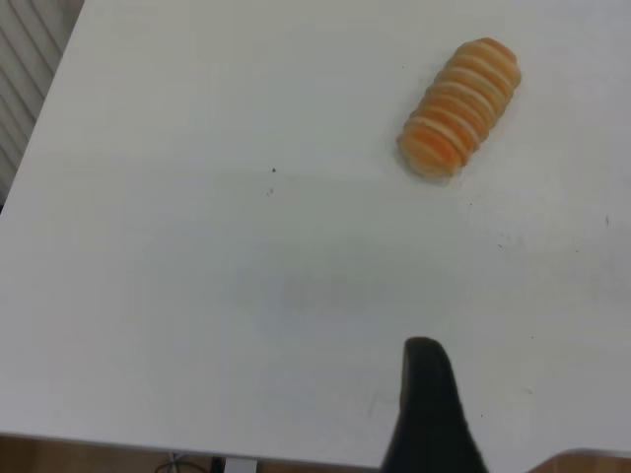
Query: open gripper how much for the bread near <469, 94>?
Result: about 6.1 centimeters
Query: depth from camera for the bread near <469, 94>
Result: about 49.8 centimeters
